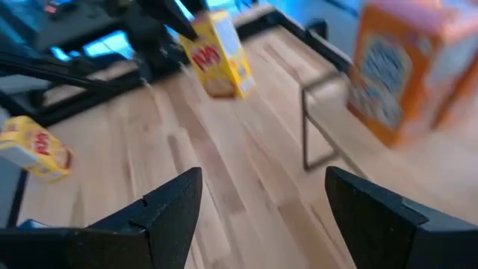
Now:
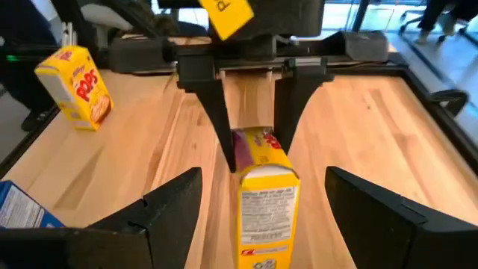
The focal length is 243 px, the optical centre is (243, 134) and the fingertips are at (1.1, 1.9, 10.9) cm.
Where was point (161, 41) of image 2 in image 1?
[86, 82]
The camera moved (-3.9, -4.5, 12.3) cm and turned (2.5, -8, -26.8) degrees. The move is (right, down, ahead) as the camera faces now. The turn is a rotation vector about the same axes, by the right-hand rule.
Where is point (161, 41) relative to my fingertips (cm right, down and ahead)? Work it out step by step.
In image 1: (86, 82)
Lens distortion: small
Without the rotation = (86, 82) rotated by (-2.5, 8, 26.8) degrees = (165, 43)
Parallax in x = 165 − 161 = 4 px, too small to triangulate
Estimated depth ≈ 14.6 cm
Right of the camera = (x − centre x) × depth / focal length = (161 − 243) × 14.6 / 243 = -4.9 cm
Down from the camera = (y − centre y) × depth / focal length = (41 − 134) × 14.6 / 243 = -5.6 cm
Offset = (right, down, depth) − fingertips = (-4.9, -5.6, 14.6) − (1.1, 1.9, 10.9) = (-6.0, -7.5, 3.7) cm
Between the fingers? no
